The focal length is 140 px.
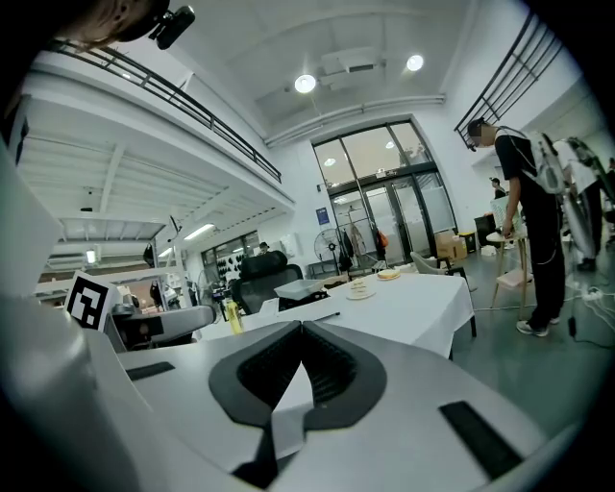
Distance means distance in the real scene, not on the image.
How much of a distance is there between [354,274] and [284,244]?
1.969 meters

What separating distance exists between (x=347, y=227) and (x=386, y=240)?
3.418 feet

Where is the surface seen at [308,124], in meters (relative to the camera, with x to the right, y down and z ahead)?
(0.160, -3.546, 3.396)

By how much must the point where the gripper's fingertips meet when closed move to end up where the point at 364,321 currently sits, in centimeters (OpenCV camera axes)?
(21.0, 18.7, 32.4)

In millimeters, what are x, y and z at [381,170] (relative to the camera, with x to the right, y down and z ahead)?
(2188, -2211, 3525)

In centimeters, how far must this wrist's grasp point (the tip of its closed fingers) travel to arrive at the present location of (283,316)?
43.5

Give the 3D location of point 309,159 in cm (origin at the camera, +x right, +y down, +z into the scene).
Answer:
(19.2, -263.3, 385.7)

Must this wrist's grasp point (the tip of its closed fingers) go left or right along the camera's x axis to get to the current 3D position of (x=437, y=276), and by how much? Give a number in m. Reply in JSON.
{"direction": "right", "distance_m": 0.669}

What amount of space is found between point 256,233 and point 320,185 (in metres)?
2.499

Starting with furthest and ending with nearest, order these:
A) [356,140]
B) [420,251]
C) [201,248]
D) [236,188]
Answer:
[201,248] → [356,140] → [420,251] → [236,188]

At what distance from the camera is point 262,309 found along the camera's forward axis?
23.78 inches

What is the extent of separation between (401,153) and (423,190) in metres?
1.291

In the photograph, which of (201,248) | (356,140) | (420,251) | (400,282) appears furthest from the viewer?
(201,248)

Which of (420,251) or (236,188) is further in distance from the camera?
(420,251)

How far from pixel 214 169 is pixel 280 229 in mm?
2690

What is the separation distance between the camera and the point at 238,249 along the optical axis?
4.850 m

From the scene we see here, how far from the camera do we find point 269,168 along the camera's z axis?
3.573 metres

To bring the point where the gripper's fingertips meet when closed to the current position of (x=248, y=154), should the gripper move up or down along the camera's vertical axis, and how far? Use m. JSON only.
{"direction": "up", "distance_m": 2.072}

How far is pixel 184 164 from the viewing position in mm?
1292

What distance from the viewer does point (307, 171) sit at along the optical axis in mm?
3884

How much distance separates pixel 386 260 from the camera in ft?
11.634

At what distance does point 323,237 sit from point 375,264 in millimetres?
1496

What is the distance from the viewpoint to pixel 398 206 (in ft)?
11.238

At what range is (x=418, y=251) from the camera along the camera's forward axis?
3.293 m

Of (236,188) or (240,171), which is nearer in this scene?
(240,171)

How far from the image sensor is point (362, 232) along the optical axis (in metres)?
3.677

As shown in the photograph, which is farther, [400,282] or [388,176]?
[388,176]
